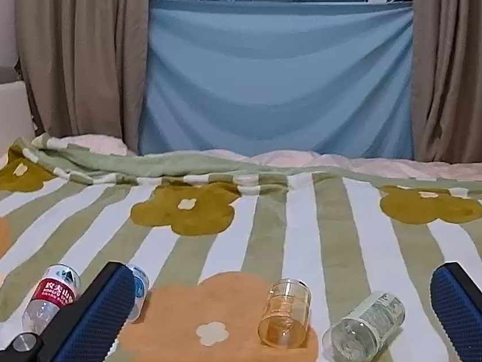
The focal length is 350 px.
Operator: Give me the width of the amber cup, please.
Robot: 5.5 cm
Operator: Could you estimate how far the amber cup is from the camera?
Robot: 38.6 cm
